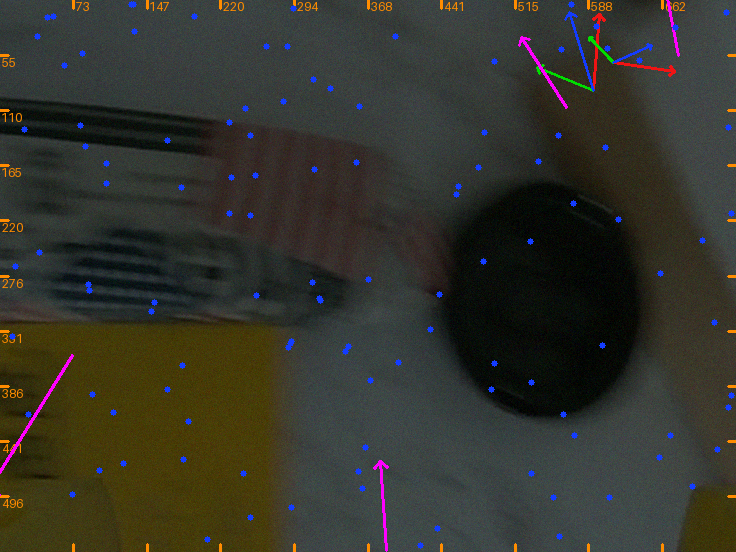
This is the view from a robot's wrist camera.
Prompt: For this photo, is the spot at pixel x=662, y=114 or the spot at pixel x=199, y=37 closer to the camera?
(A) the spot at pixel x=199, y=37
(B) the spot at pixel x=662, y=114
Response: A

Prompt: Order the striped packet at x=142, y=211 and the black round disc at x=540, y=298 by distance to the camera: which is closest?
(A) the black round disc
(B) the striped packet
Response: B

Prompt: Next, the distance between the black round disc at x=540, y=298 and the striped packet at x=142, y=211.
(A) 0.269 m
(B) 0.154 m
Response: B

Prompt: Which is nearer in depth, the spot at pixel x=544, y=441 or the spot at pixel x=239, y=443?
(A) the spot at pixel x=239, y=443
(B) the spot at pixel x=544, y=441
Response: A

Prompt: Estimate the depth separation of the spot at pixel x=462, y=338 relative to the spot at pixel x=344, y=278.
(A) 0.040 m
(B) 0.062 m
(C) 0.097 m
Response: A

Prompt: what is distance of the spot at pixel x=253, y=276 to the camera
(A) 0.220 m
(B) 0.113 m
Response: A

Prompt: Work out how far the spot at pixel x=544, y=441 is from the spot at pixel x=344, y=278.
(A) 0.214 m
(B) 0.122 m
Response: B

